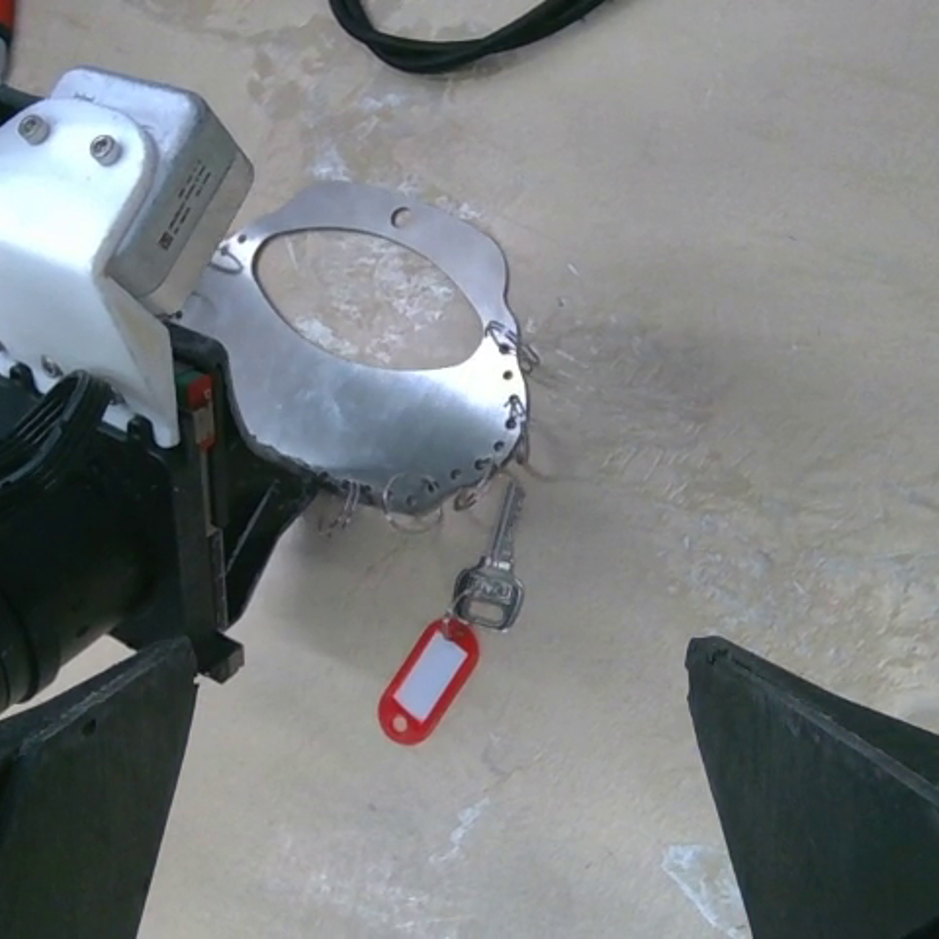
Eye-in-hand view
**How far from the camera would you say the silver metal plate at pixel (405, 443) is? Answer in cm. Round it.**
32 centimetres

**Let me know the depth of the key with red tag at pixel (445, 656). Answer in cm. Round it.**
30 centimetres

